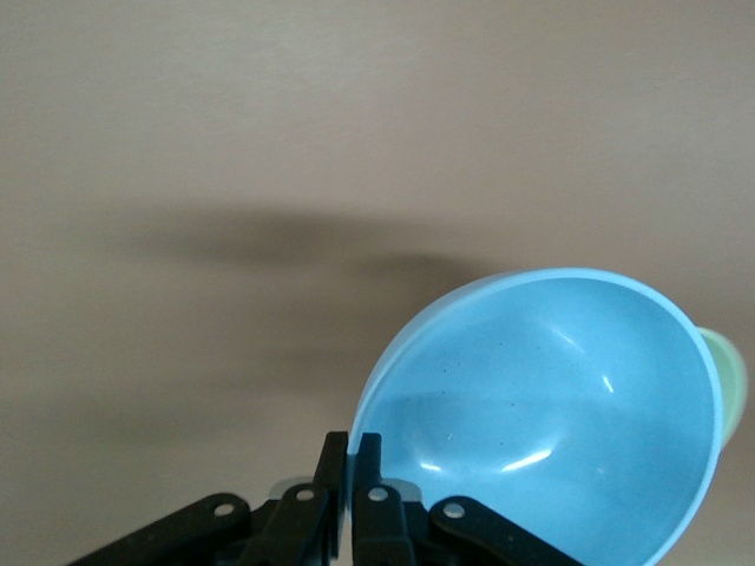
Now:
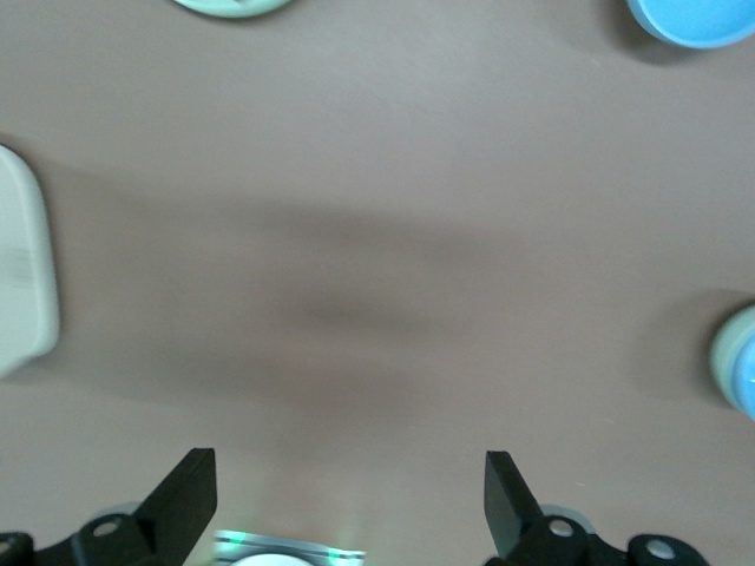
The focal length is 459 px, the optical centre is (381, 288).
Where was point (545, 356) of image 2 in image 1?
[293, 448]
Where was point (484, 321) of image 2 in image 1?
[172, 408]
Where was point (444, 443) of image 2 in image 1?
out of view
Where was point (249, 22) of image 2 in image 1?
out of view
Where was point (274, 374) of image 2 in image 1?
out of view
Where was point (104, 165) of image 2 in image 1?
out of view
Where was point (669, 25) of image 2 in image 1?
out of view
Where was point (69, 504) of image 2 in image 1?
out of view
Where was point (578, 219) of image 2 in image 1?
[292, 226]
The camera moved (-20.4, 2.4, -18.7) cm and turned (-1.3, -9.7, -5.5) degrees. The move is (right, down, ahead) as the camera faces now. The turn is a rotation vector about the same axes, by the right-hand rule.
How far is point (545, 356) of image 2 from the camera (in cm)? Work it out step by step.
Match in image 1: (293, 448)
Lens distortion: small
With the camera's turn undone = (293, 448) rotated by (1.3, 9.7, 5.5) degrees = (358, 428)
Disparity in x = 358 - 545 = -187 px
Pixels from centre = 358 - 381 = -23 px
Depth = (focal length * move right - pixels from centre * move ahead) / disparity = (459 * (-20.4) - (-23) * (-18.7)) / (-187) = (-9363.6 - 430.1) / (-187) = -9793.7 / (-187) = 52.4 cm
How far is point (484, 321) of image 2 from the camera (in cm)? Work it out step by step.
Match in image 1: (172, 408)
Lens distortion: small
With the camera's turn undone = (172, 408) rotated by (1.3, 9.7, 5.5) degrees = (251, 374)
Disparity in x = 251 - 484 = -233 px
Pixels from centre = 251 - 381 = -130 px
Depth = (focal length * move right - pixels from centre * move ahead) / disparity = (459 * (-20.4) - (-130) * (-18.7)) / (-233) = (-9363.6 - 2431) / (-233) = -11794.6 / (-233) = 50.6 cm
